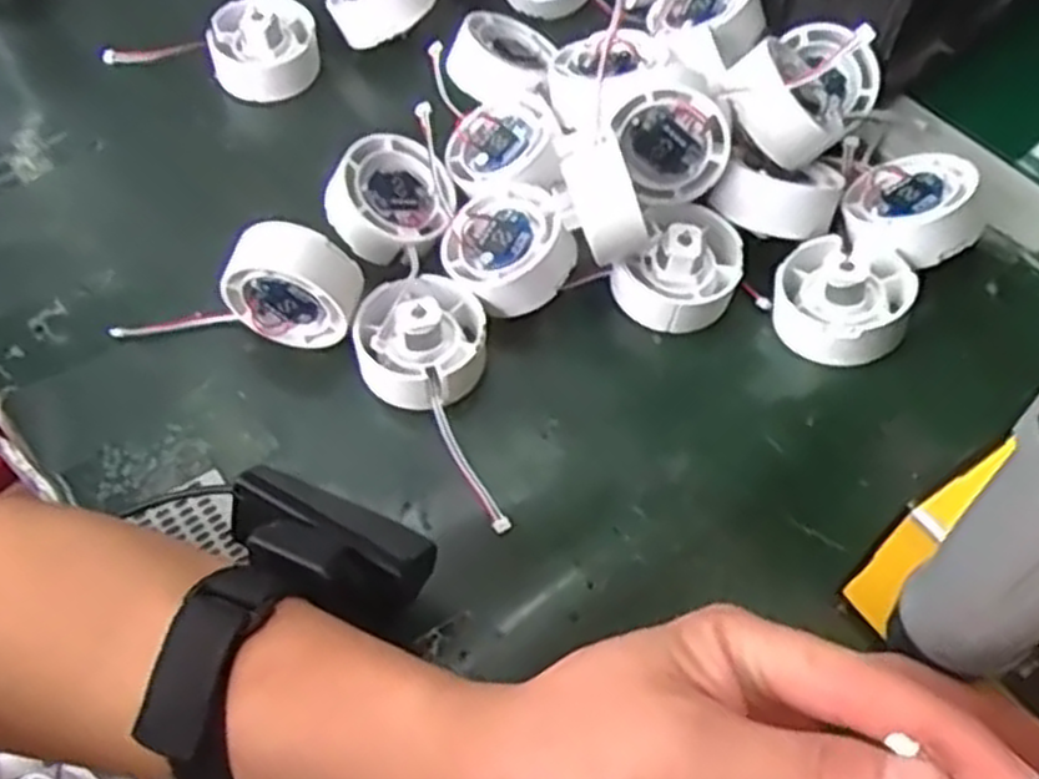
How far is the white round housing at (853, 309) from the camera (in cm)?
40.6
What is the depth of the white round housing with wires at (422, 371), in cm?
39.1
